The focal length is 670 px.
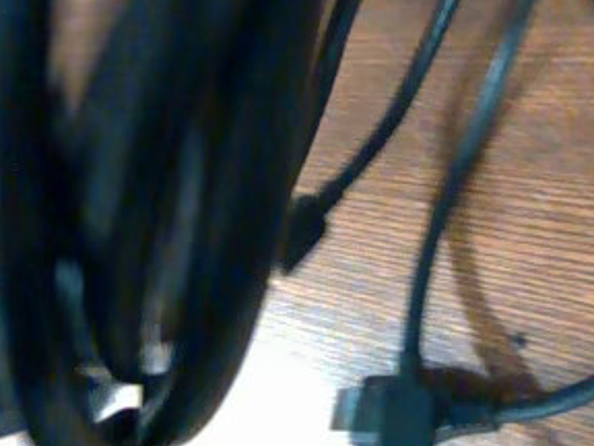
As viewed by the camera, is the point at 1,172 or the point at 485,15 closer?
the point at 1,172

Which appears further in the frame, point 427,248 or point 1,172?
point 427,248

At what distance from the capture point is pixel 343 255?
0.736 feet

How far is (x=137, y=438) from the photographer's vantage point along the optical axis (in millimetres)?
91

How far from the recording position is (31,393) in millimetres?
75

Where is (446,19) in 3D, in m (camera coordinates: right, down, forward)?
(0.047, -0.064, 0.207)

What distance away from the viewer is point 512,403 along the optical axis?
174 millimetres

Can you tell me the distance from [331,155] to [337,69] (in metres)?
0.03

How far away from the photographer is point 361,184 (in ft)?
0.73

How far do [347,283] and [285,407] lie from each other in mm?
49

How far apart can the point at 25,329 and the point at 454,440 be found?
0.478 ft

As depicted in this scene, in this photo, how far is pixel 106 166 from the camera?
0.251ft

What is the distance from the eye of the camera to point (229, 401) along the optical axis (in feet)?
0.82

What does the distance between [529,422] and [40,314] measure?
0.459 feet

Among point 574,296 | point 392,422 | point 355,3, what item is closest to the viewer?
point 574,296

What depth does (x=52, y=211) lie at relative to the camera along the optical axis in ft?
0.24

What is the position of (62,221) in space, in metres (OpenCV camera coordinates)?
(-0.024, 0.000, 0.075)

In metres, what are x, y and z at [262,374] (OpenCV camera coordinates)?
(-0.011, 0.053, 0.242)

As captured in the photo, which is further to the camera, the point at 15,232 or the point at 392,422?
the point at 392,422

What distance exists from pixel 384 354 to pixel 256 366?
0.185 ft

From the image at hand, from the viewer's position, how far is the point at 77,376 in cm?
7.9

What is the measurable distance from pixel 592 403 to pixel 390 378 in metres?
0.06

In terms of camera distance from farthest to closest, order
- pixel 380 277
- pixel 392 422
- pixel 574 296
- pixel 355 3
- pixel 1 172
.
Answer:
pixel 355 3 → pixel 380 277 → pixel 392 422 → pixel 574 296 → pixel 1 172
